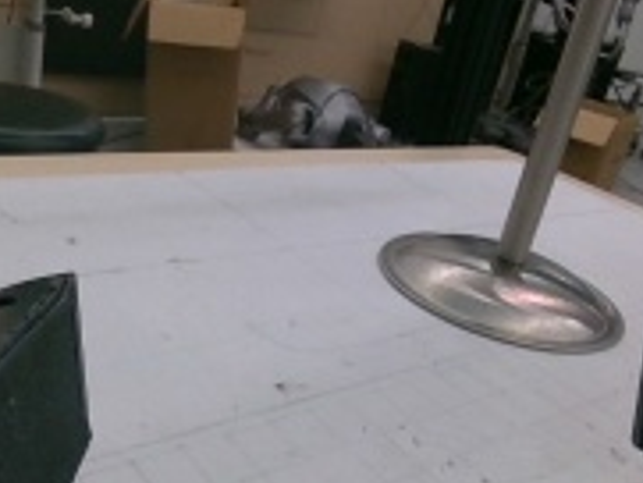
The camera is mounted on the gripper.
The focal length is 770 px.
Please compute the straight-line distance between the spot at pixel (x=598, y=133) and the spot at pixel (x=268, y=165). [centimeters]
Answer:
My estimate is 258.9cm.
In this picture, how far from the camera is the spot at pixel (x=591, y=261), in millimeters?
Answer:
The camera is 560mm from the spot at pixel (x=591, y=261).
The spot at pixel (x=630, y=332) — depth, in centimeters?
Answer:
About 45.7cm.
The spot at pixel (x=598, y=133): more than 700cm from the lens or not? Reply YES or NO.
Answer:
NO.
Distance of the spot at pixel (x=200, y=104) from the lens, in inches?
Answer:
96.0in or so.
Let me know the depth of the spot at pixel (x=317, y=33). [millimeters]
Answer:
3209mm or so.
